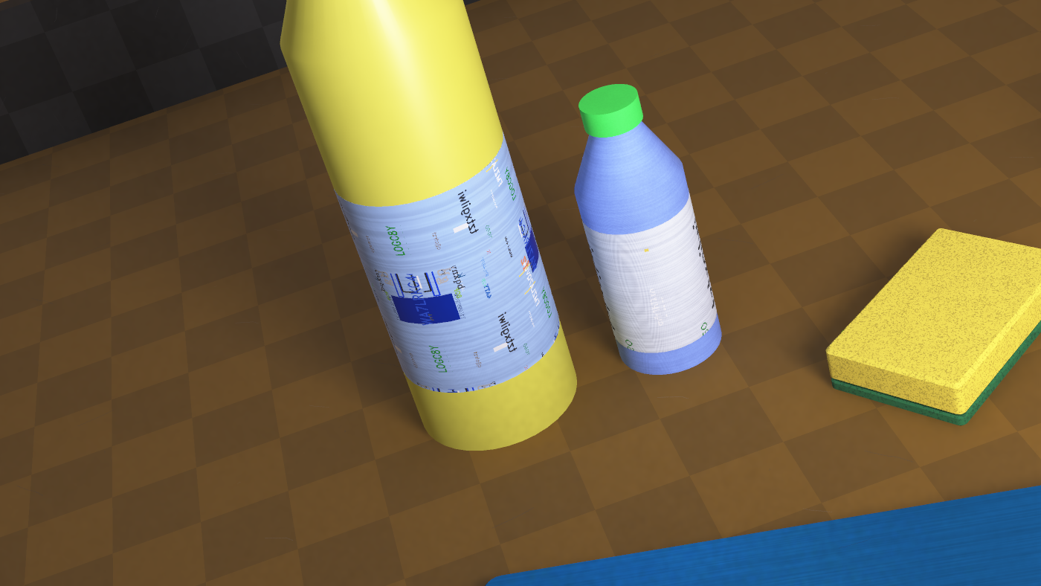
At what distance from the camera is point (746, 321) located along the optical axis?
85.9 cm

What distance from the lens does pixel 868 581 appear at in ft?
2.191

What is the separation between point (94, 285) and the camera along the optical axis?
1.085 m

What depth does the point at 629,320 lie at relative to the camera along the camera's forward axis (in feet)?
2.707

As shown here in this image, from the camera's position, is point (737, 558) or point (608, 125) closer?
point (737, 558)

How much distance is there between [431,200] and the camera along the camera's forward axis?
0.741m

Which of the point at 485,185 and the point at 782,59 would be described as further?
the point at 782,59

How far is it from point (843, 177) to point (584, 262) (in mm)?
165

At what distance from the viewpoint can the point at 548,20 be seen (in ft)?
4.097

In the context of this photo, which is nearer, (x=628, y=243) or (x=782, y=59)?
(x=628, y=243)

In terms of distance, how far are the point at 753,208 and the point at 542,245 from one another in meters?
0.132

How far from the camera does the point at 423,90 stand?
0.714 metres

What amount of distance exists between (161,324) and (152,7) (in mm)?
351

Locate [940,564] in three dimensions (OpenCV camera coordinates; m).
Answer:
(0.178, 0.115, 0.666)

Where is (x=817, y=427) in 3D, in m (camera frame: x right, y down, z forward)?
(0.146, 0.066, 0.774)

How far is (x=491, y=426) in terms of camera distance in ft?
2.680

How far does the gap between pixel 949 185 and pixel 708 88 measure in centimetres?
22.5
